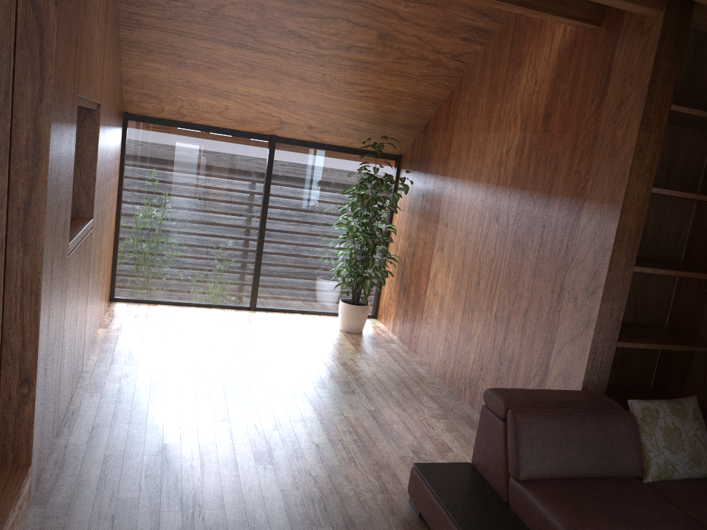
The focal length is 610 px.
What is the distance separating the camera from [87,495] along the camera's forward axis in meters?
2.45

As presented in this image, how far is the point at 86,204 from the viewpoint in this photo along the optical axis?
346 centimetres

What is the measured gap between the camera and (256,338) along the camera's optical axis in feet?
15.5

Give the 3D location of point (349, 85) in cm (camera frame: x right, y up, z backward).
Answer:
(-10, 138, -460)

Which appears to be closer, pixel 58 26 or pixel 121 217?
pixel 58 26

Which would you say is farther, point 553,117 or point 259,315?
point 259,315

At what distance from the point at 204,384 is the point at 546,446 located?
2.10 m

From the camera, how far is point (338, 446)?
318 centimetres

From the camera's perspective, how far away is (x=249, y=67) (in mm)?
4387

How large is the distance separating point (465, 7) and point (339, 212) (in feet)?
7.25

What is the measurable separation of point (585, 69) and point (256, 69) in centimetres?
231

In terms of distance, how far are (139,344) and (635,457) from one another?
3.15m

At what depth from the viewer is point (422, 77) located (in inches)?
179

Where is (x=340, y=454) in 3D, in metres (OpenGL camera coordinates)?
(-0.12, -0.94, -3.09)

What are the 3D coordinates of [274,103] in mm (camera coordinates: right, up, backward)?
(-698, 1296, -4795)

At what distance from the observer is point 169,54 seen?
423 cm

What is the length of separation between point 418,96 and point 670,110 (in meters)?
2.27

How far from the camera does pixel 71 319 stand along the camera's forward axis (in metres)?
2.98

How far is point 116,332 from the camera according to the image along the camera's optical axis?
4.40 meters

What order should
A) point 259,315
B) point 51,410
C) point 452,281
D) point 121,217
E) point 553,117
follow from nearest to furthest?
point 51,410 < point 553,117 < point 452,281 < point 121,217 < point 259,315

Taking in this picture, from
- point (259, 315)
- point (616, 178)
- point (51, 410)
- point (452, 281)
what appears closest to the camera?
point (51, 410)

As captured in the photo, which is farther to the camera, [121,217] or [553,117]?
[121,217]

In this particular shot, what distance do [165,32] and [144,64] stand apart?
1.32 feet
